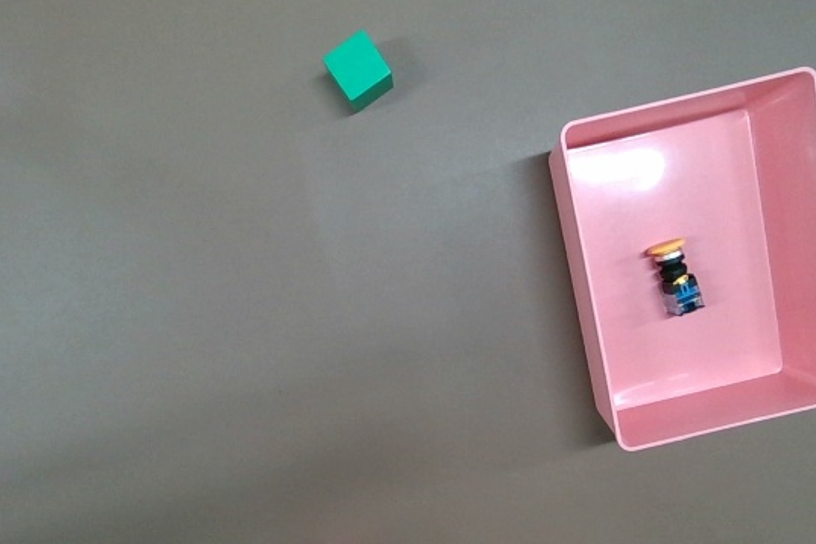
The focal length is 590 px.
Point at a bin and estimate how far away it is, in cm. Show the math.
Pixel: (585, 289)
Edges: (678, 97), (743, 425)
Size in the image = sqrt((743 - 678)^2 + (425 - 97)^2) = 334 px
Physical size: about 32.8 cm
Distance from the camera = focal length * physical size / size in the image = 590 * 32.8 / 334 = 57.9 cm
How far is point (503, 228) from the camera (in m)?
0.643
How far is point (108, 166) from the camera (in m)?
0.621
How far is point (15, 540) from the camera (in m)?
0.691
